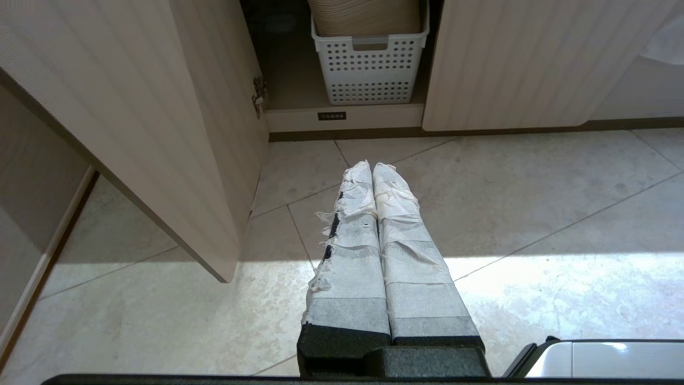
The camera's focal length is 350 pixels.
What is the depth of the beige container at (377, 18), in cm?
78.8
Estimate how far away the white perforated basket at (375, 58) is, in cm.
80.1
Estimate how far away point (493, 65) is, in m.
0.715
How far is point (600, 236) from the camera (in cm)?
74.7
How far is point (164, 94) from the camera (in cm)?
47.6
